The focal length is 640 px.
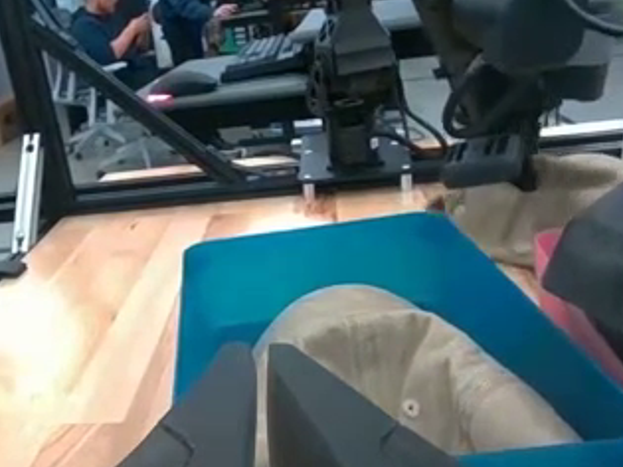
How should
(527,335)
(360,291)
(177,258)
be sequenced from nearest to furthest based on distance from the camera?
(527,335) < (360,291) < (177,258)

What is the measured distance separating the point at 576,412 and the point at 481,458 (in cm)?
8.0

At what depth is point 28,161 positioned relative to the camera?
0.72 m

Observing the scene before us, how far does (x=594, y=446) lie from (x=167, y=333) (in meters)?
0.34

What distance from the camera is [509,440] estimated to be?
0.863 ft

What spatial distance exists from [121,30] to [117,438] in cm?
337.9

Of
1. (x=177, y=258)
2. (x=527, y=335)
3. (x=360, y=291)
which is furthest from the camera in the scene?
(x=177, y=258)

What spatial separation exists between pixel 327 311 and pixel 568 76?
0.27 meters

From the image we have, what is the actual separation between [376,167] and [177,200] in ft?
0.78

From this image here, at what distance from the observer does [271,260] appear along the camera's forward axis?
1.552 ft

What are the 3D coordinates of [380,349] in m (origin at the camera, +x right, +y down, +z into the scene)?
(0.035, 0.061, 0.346)

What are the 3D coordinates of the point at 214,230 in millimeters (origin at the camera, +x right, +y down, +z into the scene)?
(-107, -3, 691)

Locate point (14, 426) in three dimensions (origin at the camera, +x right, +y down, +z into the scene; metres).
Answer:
(-0.198, 0.129, 0.397)

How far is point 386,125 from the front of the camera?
788mm

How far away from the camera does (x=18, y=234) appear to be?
2.245 feet

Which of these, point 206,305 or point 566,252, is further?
point 206,305

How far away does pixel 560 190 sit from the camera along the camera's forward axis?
1.835ft

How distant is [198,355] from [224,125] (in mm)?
625

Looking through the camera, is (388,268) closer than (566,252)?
No

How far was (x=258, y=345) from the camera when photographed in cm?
42.8

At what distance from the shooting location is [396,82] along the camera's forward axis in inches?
28.05

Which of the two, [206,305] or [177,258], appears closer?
[206,305]

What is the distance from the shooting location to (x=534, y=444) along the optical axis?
0.841 feet
